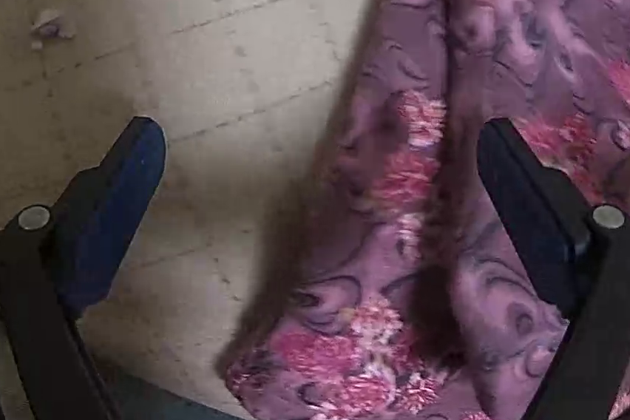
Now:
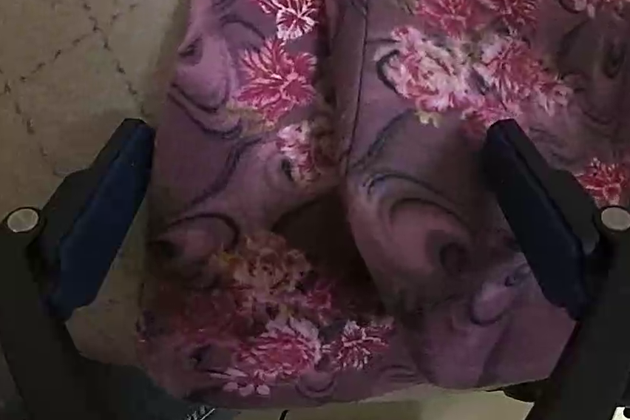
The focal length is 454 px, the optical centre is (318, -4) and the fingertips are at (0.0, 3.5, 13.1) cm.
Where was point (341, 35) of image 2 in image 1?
[464, 149]
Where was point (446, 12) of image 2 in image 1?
[538, 140]
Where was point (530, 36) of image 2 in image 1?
[590, 164]
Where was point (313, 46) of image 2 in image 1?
[437, 153]
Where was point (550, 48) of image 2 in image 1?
[601, 175]
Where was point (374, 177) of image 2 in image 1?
[478, 259]
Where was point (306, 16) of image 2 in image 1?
[435, 129]
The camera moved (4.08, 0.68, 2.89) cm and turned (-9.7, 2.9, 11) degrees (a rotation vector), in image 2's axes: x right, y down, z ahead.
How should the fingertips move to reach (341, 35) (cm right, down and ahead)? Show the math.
In image 1: (464, 149)
Lens distortion: too large to triangulate
Depth by eye ≈ 11.8 cm
Right of the camera = (x − centre x) × depth / focal length = (341 − 318) × 11.8 / 454 = 0.6 cm
Down from the camera = (y − centre y) × depth / focal length = (35 − (-4)) × 11.8 / 454 = 1.0 cm
Offset = (right, down, depth) − fingertips = (0.6, 1.0, 11.8) − (0.0, 3.5, 13.1) = (0.6, -2.5, -1.3) cm
Would closing now pinch that exact spot? no
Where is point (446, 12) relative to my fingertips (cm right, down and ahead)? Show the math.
In image 1: (538, 140)
Lens distortion: too large to triangulate
Depth by eye ≈ 12.2 cm
Right of the camera ≈ 3.6 cm
Down from the camera ≈ 0.4 cm
Offset = (right, down, depth) − fingertips = (3.6, 0.4, 12.2) − (0.0, 3.5, 13.1) = (3.6, -3.1, -0.9) cm
Would closing now pinch that exact spot? no
